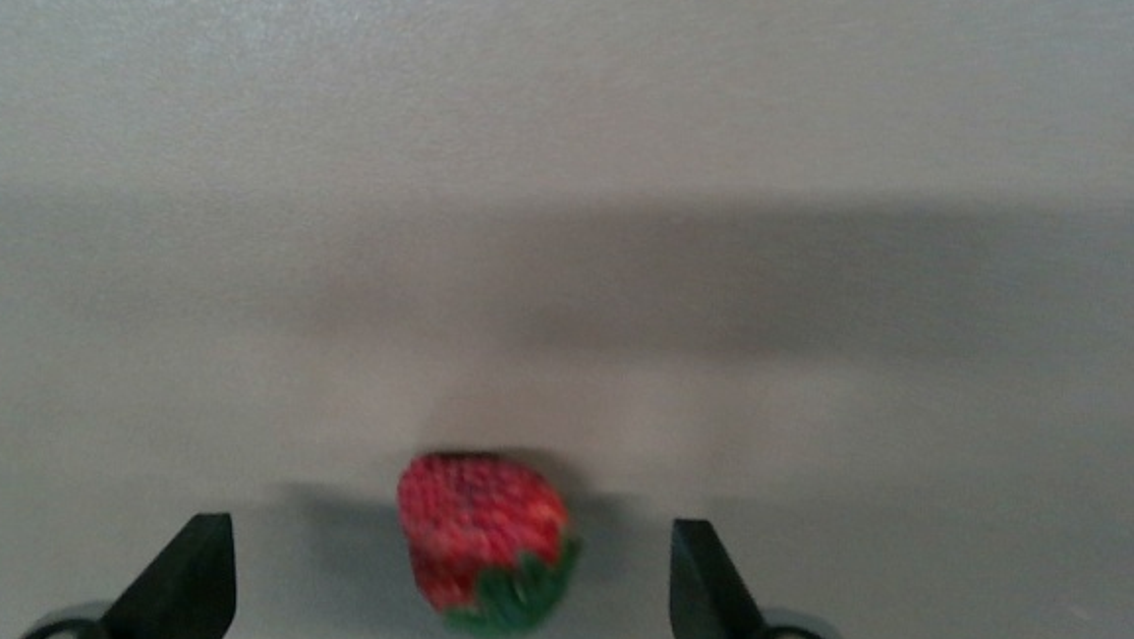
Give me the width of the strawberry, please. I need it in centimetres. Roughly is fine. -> 3 cm
